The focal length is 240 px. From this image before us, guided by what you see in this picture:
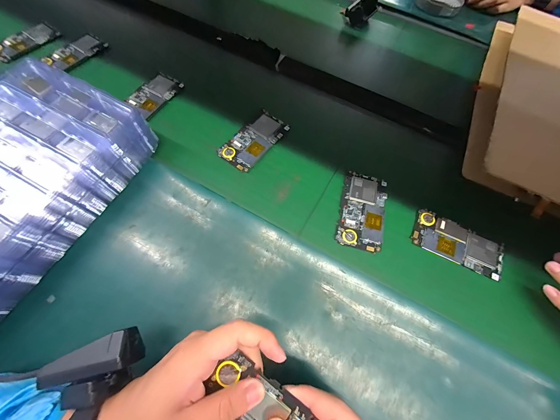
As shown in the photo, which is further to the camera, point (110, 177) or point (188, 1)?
point (188, 1)

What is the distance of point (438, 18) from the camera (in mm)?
602

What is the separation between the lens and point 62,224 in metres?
0.297

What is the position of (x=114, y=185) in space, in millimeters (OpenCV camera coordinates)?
(-236, -35, 339)

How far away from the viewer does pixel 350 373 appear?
27.6 cm

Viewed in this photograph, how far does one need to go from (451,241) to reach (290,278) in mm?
244

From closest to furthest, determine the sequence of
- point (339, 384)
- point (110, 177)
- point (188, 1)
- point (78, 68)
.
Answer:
point (339, 384) → point (110, 177) → point (78, 68) → point (188, 1)

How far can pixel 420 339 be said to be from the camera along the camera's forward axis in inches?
11.40

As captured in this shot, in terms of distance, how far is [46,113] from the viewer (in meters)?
0.330

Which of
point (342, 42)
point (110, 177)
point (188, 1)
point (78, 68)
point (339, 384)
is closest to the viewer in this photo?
point (339, 384)

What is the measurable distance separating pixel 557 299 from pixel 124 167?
0.579 metres

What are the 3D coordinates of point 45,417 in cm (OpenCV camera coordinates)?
(-18.4, 16.3, 18.6)

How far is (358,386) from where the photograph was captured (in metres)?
0.272

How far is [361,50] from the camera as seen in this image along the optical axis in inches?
23.32

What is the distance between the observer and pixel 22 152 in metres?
0.304

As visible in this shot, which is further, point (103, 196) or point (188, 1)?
point (188, 1)

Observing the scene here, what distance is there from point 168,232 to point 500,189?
52.5 cm

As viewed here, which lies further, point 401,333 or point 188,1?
point 188,1

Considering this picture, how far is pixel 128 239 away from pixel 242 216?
6.35 inches

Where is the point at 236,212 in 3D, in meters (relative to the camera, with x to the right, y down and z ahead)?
(-0.063, 0.004, 0.340)

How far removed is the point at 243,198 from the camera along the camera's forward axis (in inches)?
13.90

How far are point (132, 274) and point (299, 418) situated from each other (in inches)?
9.98

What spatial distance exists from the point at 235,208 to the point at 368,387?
272mm
